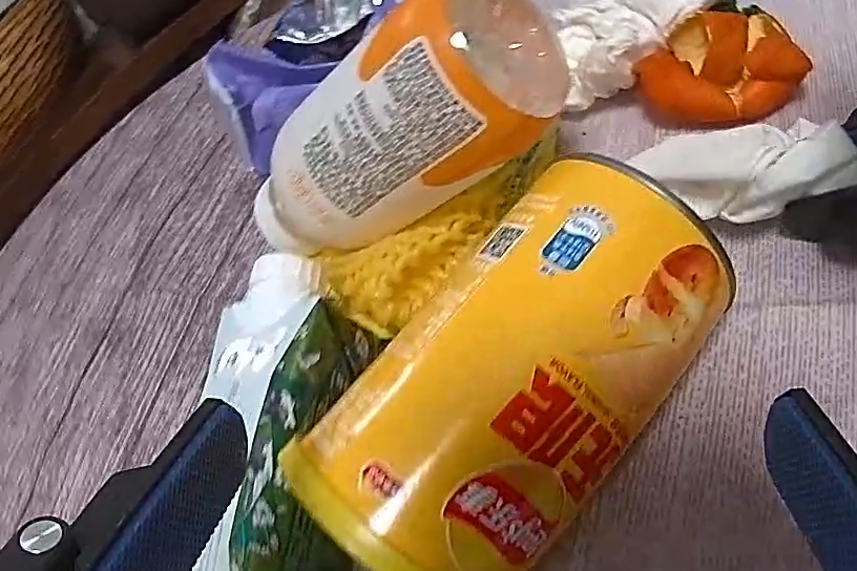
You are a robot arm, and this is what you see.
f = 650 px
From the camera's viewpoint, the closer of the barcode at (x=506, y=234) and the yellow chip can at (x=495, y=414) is the yellow chip can.
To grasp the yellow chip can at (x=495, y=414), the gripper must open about 6 cm.
